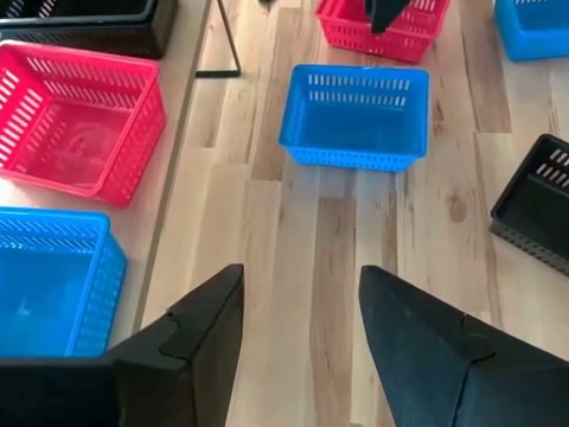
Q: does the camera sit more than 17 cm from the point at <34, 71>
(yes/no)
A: Yes
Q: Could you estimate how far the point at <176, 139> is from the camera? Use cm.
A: 32.8 cm
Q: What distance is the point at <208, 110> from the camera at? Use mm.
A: 518 mm
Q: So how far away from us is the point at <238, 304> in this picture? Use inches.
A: 3.6 in
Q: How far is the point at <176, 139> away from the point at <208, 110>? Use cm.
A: 20.5 cm
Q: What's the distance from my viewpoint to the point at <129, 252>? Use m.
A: 0.287 m
